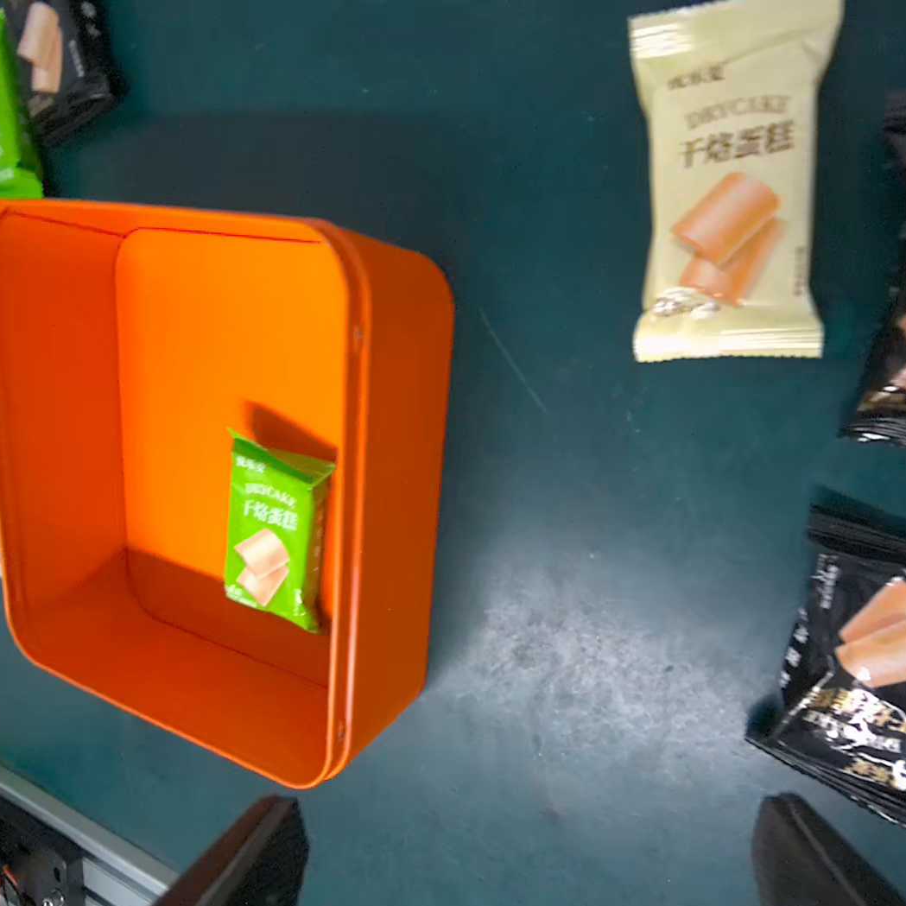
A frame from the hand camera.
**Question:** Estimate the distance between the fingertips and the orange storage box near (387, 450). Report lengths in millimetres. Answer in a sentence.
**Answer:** The distance separating the orange storage box near (387, 450) from the fingertips is 134 mm.

